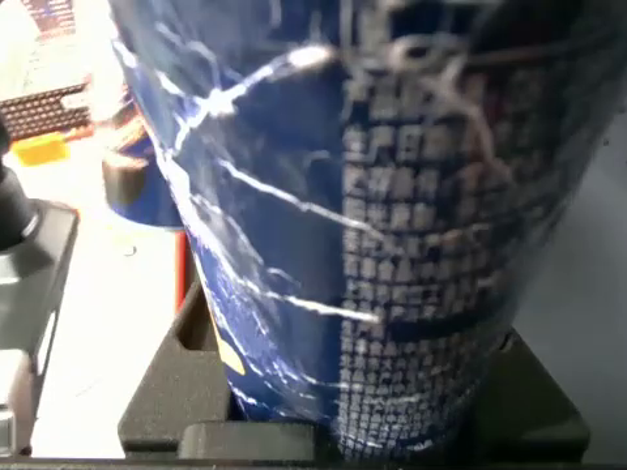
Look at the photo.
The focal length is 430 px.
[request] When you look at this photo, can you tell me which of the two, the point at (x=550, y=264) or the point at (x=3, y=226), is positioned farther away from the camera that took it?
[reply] That's the point at (x=3, y=226).
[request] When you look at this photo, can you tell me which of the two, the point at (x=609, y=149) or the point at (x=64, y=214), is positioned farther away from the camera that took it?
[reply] That's the point at (x=64, y=214).
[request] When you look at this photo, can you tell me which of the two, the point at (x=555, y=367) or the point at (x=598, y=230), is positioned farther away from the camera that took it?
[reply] That's the point at (x=598, y=230).
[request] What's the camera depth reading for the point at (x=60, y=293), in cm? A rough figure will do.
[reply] 43 cm from the camera.
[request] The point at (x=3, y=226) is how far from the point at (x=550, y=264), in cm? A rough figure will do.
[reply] roughly 47 cm
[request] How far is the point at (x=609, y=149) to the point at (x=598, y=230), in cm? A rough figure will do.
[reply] 7 cm
